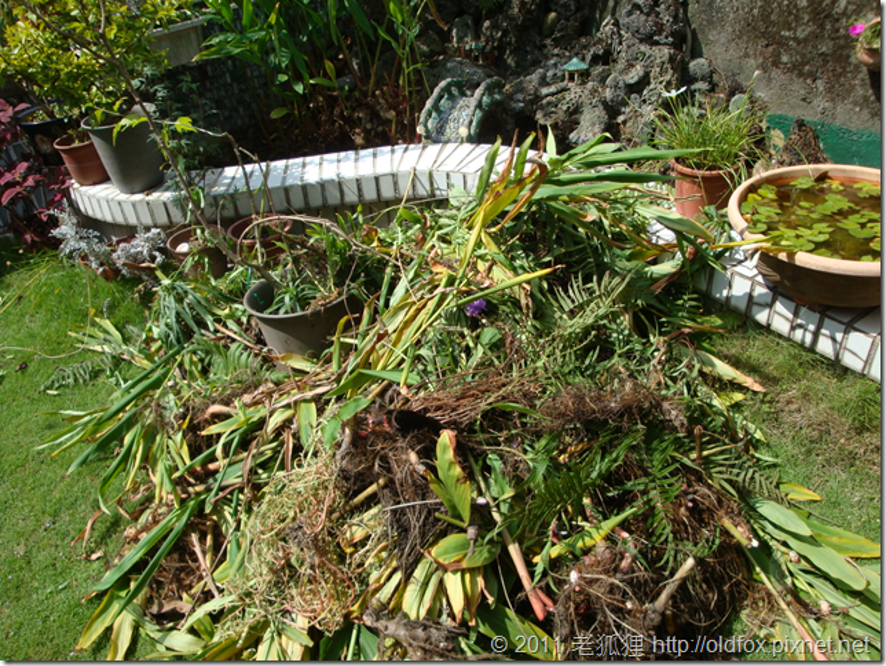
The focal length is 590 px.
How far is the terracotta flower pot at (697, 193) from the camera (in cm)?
286.9
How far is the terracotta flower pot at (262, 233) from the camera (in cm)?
317.6
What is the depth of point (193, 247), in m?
3.33
